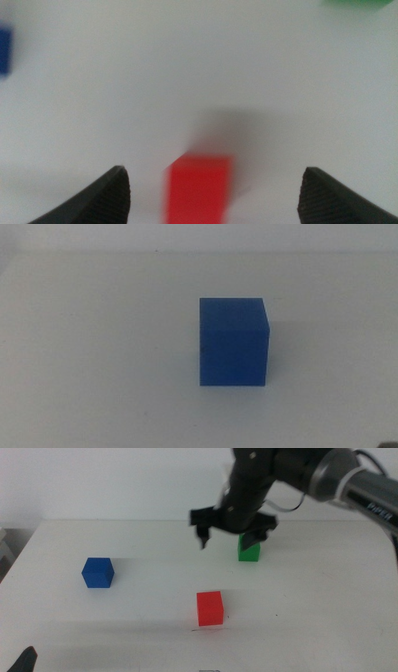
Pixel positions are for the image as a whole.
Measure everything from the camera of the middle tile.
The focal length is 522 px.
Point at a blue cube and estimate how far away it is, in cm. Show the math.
Pixel: (235, 342)
Endpoints: (235, 298), (235, 386)
Span in the image = 386 - 298 = 88 px
Physical span: about 6.7 cm
Depth = focal length * physical span / span in the image = 522 * 6.7 / 88 = 39.7 cm
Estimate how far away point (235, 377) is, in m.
0.393
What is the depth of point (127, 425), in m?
0.363
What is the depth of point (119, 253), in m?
0.629
